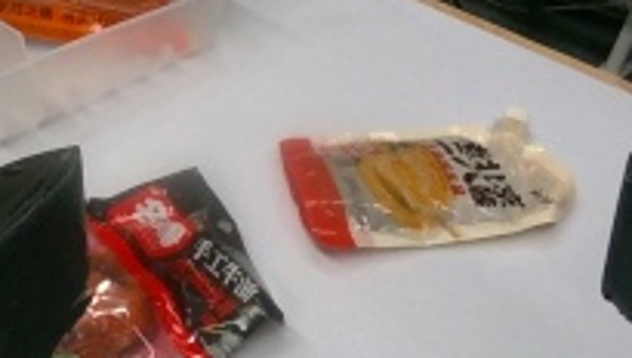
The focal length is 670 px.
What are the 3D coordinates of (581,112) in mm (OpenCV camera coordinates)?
(184, -47, 476)

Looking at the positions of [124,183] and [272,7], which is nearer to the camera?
[124,183]

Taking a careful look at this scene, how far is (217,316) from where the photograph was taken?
28.9cm

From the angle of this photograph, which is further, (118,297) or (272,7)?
(272,7)

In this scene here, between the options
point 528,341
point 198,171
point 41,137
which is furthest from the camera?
point 41,137

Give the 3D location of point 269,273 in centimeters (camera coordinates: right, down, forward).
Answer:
(-2.3, 4.6, 33.0)

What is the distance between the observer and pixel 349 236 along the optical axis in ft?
1.117

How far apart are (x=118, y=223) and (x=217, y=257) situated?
2.11 inches

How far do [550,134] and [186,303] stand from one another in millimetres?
278

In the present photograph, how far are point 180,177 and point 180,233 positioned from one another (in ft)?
0.113

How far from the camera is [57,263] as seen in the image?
81 mm

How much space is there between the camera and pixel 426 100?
462 millimetres

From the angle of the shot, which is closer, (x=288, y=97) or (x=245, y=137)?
(x=245, y=137)

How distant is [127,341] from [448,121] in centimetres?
26.0

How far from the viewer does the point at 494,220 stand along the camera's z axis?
365mm

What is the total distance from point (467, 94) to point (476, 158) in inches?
3.51

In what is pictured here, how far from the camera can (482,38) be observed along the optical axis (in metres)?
0.544

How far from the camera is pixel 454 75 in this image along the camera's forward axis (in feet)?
1.621

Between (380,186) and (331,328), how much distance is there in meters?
0.086

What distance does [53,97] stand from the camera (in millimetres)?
380

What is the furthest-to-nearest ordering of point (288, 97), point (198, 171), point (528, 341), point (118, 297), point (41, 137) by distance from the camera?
point (288, 97)
point (41, 137)
point (198, 171)
point (528, 341)
point (118, 297)

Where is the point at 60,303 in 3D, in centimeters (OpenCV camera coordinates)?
(-3.2, 1.6, 8.3)

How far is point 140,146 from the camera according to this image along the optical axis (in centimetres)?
39.0
